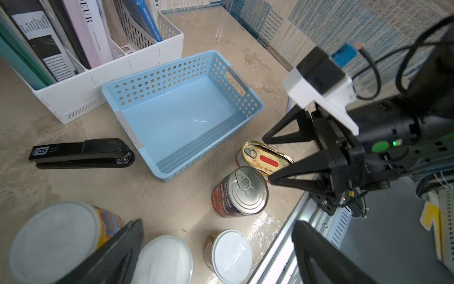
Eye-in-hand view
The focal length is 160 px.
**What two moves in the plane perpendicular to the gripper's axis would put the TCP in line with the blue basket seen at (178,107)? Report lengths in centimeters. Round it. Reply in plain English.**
Aligning the claw with the blue basket seen at (178,107) in the gripper's own frame takes 11cm left and 3cm down.

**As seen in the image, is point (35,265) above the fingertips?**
No.

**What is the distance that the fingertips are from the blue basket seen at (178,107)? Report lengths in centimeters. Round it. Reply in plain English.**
Right now, the blue basket is 35cm from the gripper tips.

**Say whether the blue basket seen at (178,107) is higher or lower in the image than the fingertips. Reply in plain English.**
In the image, the blue basket seen at (178,107) appears higher than the fingertips.

